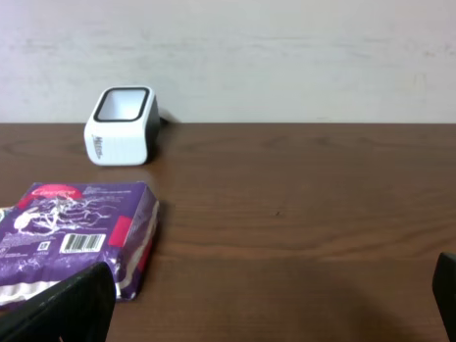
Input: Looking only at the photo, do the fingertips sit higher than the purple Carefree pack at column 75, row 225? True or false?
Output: False
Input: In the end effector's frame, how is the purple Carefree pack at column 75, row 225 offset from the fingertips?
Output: 16.6 cm to the left; 8.5 cm down; 15.5 cm forward
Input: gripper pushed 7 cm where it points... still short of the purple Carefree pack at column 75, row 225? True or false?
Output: True
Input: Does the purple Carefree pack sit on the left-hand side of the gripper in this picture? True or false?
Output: True
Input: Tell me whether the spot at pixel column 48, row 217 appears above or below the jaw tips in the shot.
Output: Above
